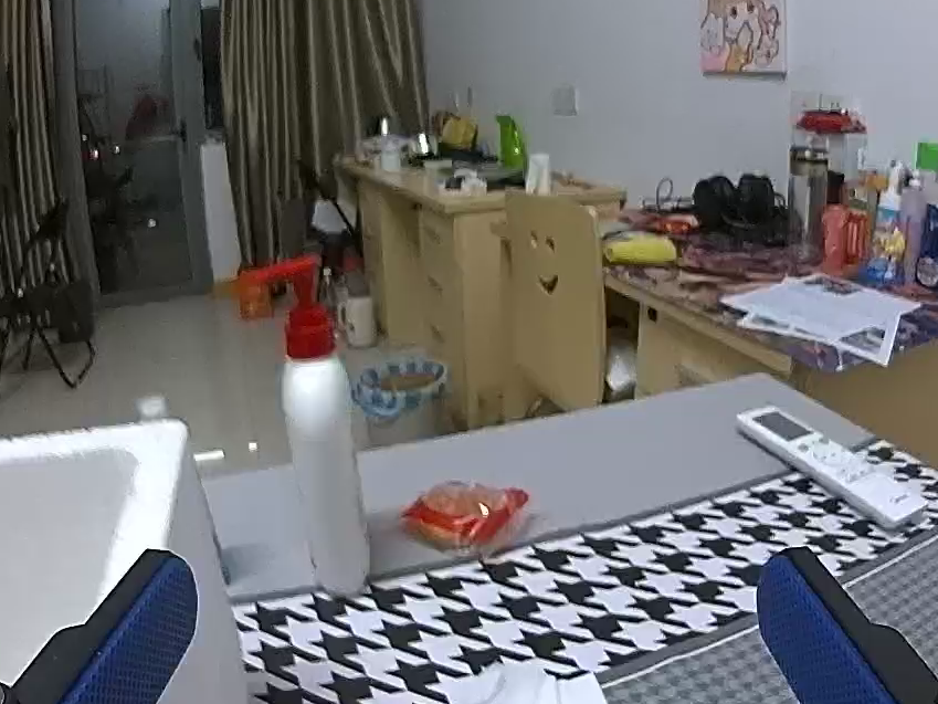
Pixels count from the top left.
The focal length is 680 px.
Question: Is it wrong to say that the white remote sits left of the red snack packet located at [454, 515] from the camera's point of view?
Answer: yes

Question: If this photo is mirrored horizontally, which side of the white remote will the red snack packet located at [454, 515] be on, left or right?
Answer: right

